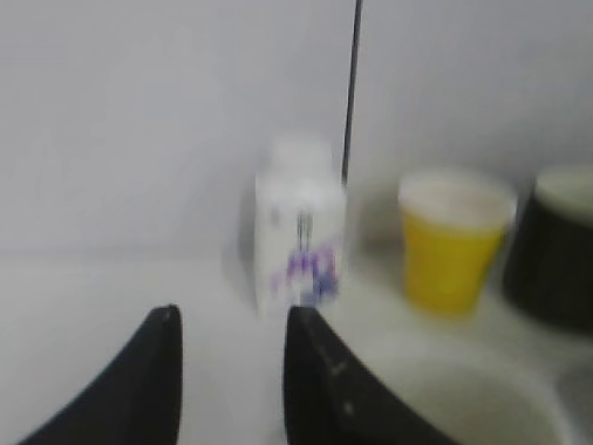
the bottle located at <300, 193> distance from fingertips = 24.8 centimetres
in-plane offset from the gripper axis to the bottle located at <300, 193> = 4.8 centimetres right, 5.6 centimetres down
